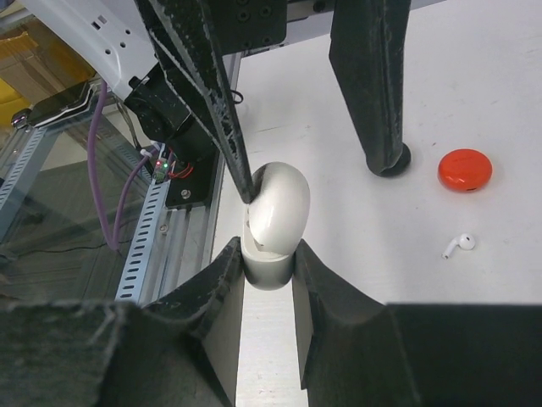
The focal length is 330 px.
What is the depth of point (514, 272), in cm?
28.6
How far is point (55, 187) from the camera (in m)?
0.65
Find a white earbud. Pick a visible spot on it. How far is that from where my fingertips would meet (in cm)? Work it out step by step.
Where the fingertips would meet: at (269, 245), depth ≈ 14.9 cm
White earbud: at (466, 241), depth ≈ 30.6 cm
Ahead = object depth − fingertip depth = 30.6 − 14.9 = 15.7 cm
Right of the fingertips ≈ 18.3 cm
Down from the fingertips ≈ 1.5 cm
Distance = √(ahead² + right² + down²) = √(15.7² + 18.3² + 1.5²) = 24.2 cm
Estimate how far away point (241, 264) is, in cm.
12.1
